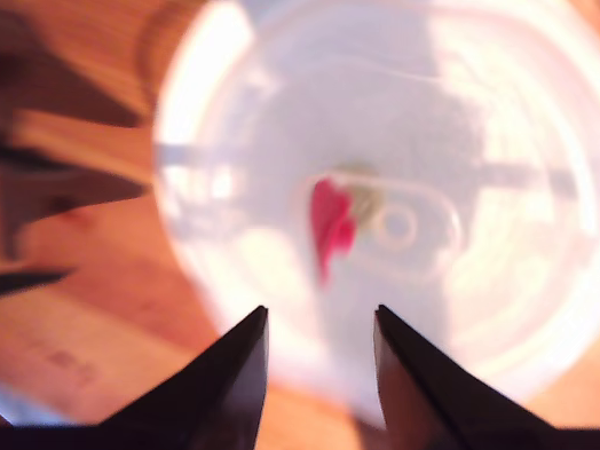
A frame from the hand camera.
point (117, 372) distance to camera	31.3 centimetres
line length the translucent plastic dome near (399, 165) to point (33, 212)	20.7 centimetres
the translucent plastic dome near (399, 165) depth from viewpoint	22.3 centimetres
